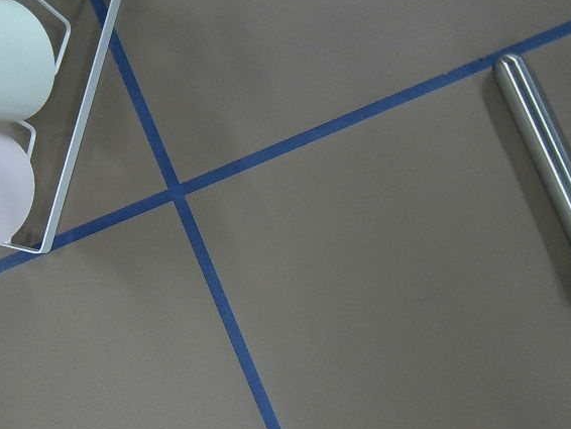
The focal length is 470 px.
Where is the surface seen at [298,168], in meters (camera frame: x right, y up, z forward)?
(0.010, 0.037, 0.374)

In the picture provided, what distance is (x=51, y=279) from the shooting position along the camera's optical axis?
0.365 m

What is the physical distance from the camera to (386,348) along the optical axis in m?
0.369

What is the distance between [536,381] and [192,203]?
0.304 metres

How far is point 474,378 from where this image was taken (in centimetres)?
37.0

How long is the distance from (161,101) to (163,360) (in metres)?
0.205

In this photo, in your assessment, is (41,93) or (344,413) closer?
(41,93)

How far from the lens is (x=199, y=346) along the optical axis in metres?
0.365

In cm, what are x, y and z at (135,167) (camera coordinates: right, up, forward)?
(-11.9, 3.8, 37.1)

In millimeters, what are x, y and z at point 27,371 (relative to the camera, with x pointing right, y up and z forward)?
(-202, -123, 361)

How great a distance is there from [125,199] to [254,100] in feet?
0.424

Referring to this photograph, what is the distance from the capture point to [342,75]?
378mm

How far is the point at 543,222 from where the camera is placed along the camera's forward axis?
376mm

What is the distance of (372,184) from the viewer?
37.5cm

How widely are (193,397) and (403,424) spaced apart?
165mm

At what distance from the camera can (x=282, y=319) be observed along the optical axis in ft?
1.208

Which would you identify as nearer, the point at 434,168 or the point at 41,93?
the point at 41,93

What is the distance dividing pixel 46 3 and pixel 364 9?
0.835ft

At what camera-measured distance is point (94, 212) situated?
0.368 m

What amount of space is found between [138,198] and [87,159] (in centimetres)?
5.1
